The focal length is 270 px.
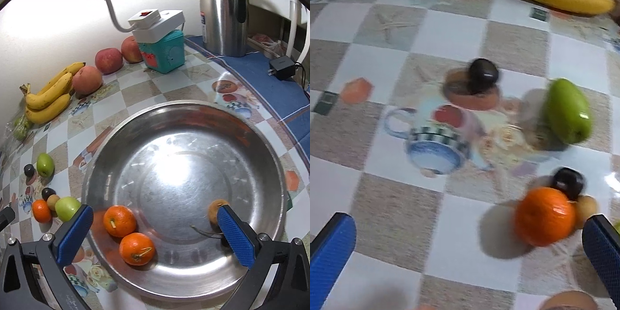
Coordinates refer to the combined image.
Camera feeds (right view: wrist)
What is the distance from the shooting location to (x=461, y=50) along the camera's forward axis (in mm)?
249

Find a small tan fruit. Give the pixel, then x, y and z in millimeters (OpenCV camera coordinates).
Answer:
[587,206], at (86, 38, 177)

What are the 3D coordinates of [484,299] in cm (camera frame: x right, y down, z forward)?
(1.4, 10.2, 17.4)

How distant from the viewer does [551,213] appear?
0.162 meters

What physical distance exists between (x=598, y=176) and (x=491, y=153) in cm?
9.3

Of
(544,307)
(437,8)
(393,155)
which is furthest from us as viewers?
(437,8)

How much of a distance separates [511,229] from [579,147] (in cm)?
9.0

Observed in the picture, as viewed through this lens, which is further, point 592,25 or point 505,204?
point 592,25

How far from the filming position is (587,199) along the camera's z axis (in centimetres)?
18.1

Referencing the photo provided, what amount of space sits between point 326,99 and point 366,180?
92mm

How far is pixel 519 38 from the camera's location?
255mm

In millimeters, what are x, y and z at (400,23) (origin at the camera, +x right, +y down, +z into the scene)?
(-68, -138, 259)

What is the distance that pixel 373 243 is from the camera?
0.187 metres

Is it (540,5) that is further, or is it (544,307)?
(540,5)

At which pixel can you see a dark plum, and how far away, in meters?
[569, 183], 0.182 meters

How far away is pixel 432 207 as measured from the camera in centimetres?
19.8

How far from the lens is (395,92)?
0.232m

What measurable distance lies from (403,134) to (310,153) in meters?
0.086

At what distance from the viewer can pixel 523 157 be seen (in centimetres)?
21.3
